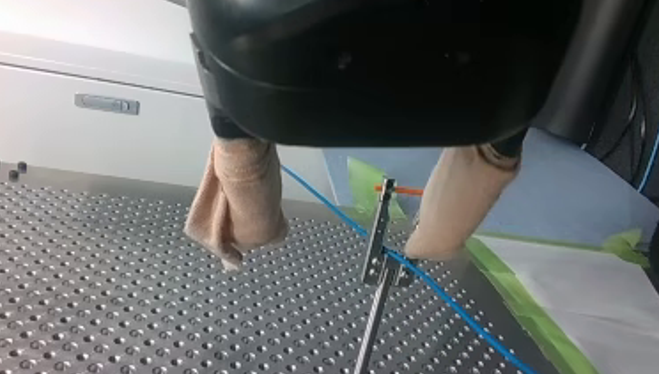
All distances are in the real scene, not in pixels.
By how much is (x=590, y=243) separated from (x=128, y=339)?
707mm

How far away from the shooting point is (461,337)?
47.2cm

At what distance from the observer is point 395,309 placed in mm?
496

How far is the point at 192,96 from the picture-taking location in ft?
3.59

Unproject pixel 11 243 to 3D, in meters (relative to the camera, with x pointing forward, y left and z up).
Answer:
(0.465, 0.276, -0.049)

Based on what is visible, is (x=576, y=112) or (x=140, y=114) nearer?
(x=140, y=114)

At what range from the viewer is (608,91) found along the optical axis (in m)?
1.17

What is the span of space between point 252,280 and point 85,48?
90.2 cm

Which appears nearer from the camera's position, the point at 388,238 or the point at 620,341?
the point at 620,341

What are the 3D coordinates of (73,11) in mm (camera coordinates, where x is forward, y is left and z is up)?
(1166, 552, 378)

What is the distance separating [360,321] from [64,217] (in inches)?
12.15

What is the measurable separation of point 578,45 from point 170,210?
96.8 centimetres

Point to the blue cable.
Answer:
[447,300]

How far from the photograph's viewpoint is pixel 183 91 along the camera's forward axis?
108.7cm

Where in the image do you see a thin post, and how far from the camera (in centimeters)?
[378,231], 29.7 centimeters

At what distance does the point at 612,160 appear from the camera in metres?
1.16

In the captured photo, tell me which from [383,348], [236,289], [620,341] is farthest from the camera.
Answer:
[620,341]

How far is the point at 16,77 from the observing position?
39.79 inches

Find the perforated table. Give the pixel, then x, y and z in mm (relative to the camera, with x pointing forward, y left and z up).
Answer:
[75,303], at (403, 191, -88)

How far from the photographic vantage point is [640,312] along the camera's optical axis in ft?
2.09
